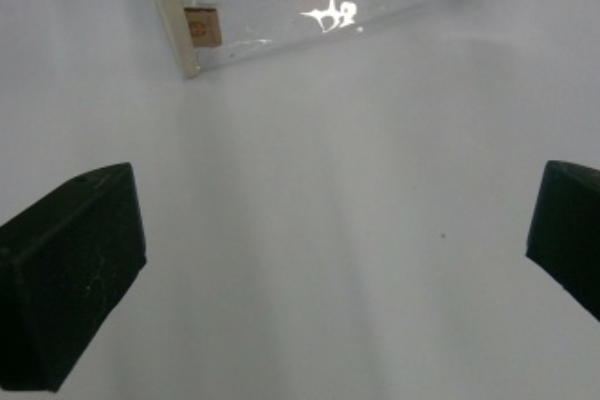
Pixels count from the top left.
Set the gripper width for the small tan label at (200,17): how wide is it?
16 mm or so.

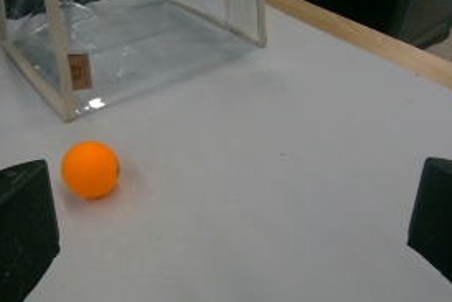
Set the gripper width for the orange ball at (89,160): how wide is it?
37 mm or so.

